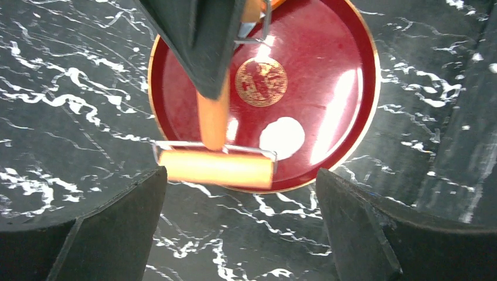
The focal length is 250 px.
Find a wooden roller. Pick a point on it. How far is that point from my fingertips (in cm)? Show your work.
Where the fingertips would meet: pixel (239, 173), depth ≈ 14.9 cm
Wooden roller: pixel (201, 167), depth ≈ 23.3 cm
Ahead = object depth - fingertip depth = 23.3 - 14.9 = 8.4 cm
Right of the fingertips ≈ -3.7 cm
Down from the fingertips ≈ 0.5 cm
Distance = √(ahead² + right² + down²) = √(8.4² + (-3.7)² + 0.5²) = 9.2 cm
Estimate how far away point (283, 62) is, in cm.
35.2
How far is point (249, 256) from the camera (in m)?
0.353
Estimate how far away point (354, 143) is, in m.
0.326
